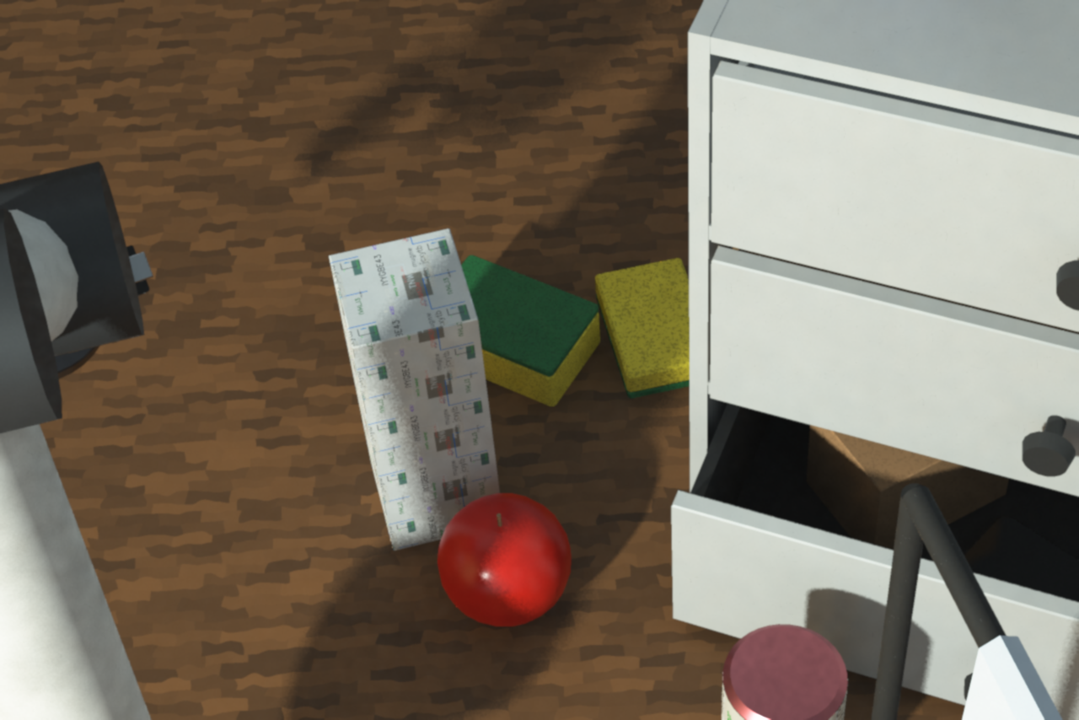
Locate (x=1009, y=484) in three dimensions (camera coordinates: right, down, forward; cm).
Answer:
(29.3, 7.8, 130.8)

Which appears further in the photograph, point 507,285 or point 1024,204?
point 507,285

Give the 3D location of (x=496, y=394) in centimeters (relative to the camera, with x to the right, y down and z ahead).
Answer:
(-2.8, 2.3, 139.4)

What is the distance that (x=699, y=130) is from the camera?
3.450 feet

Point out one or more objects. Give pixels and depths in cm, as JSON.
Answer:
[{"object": "box", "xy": [417, 380], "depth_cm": 119.8}]

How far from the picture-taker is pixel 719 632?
1269 millimetres

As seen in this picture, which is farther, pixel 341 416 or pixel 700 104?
pixel 341 416

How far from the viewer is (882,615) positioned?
1175 mm

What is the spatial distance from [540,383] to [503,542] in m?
0.166

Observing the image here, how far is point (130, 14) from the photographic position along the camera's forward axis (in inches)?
65.15

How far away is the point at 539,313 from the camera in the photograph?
54.56 inches

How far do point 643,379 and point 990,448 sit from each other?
0.968 feet

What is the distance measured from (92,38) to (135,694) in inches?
31.78

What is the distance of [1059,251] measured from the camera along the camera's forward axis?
100.5cm

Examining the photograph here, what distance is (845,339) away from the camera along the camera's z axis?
111.4cm

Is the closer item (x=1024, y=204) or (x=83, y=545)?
(x=83, y=545)

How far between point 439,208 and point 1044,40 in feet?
1.984

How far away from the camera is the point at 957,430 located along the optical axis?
1137mm
